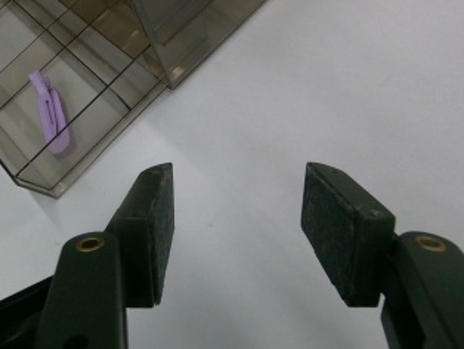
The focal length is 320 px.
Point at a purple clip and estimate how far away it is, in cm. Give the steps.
Location: (49, 102)
Endpoints: (40, 114), (63, 108)
Size in the image = √((63 − 40)² + (114 − 108)²) = 24 px
Actual size ≈ 1.4 cm
Distance from the camera = focal length × actual size ÷ size in the image = 320 × 1.4 ÷ 24 = 18.7 cm
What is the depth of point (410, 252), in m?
0.064
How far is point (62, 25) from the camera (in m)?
0.218
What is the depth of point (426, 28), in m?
0.178
